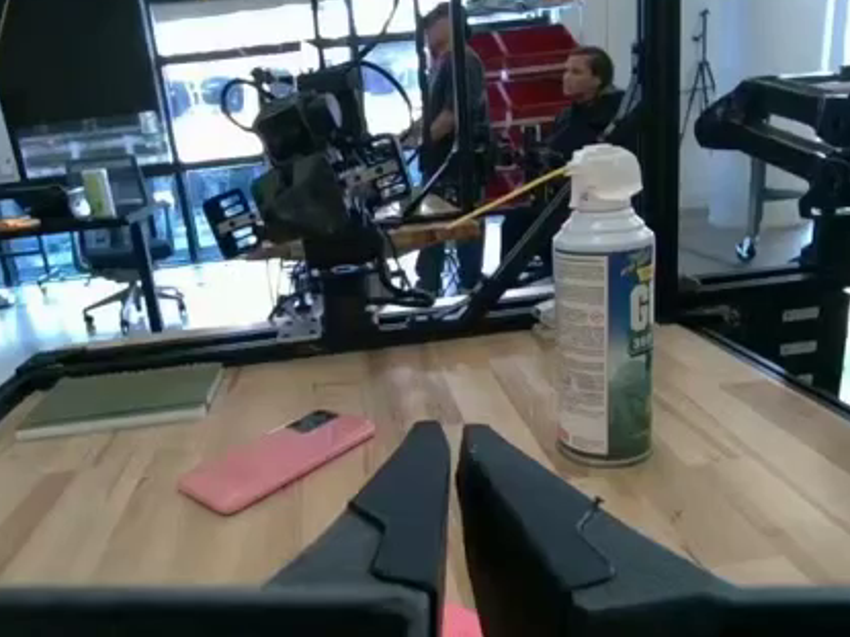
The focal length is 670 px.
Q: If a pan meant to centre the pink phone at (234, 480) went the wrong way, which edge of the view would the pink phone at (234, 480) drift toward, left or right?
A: Left
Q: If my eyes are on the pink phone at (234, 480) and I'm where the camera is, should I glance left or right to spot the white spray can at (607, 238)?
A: Right
